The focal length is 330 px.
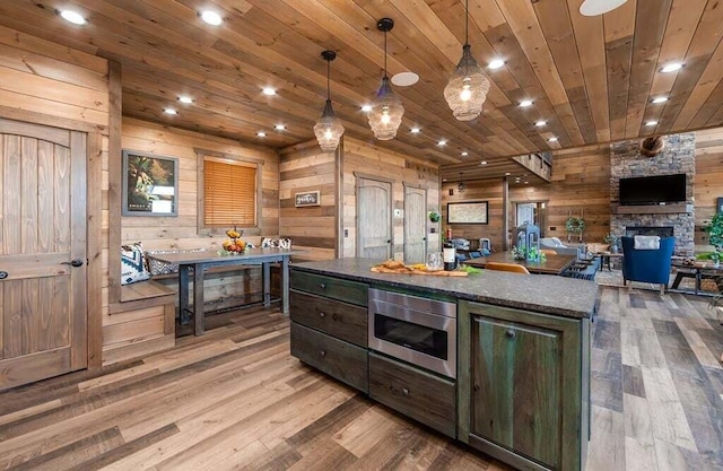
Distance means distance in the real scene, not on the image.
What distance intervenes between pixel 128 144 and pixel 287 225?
241 cm

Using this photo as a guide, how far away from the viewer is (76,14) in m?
2.14

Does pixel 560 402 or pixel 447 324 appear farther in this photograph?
pixel 447 324

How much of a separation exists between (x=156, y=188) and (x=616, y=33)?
4970mm

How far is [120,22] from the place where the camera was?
2203mm

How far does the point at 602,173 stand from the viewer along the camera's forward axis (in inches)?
410

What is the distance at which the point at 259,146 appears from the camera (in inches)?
209

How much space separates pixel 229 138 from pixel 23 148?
2693mm

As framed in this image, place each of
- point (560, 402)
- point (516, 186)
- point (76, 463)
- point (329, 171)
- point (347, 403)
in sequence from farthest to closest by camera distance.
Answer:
point (516, 186)
point (329, 171)
point (347, 403)
point (76, 463)
point (560, 402)

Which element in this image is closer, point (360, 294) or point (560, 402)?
point (560, 402)

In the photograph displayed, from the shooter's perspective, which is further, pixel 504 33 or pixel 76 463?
pixel 504 33

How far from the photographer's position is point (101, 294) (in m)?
2.75

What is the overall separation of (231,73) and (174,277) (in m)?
2.76

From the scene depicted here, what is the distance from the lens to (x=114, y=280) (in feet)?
9.24

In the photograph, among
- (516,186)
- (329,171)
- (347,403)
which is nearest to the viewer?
(347,403)

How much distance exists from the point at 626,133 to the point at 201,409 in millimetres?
6102

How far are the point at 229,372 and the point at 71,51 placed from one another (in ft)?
9.35

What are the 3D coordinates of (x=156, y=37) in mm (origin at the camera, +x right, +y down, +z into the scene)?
(-1499, -1446, 2381)

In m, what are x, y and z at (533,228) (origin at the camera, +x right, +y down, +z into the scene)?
(2.22, -0.09, 4.20)

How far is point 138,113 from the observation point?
392 centimetres

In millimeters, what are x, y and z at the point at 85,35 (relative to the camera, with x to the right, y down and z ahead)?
(-2013, -1457, 2373)

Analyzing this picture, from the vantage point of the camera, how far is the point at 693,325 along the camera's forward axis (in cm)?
386

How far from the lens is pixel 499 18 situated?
7.13ft
